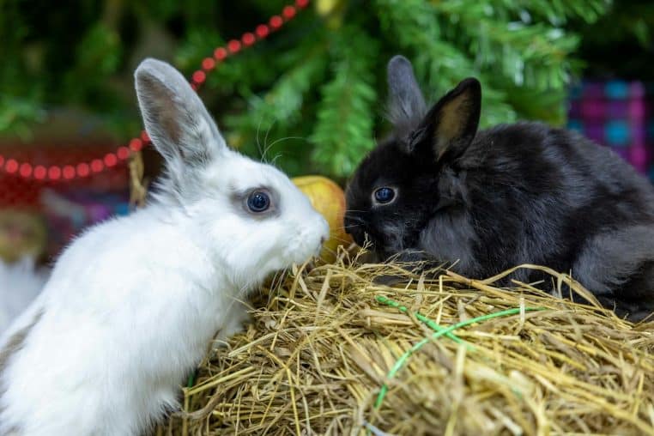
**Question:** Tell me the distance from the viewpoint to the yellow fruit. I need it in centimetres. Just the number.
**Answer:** 64.9

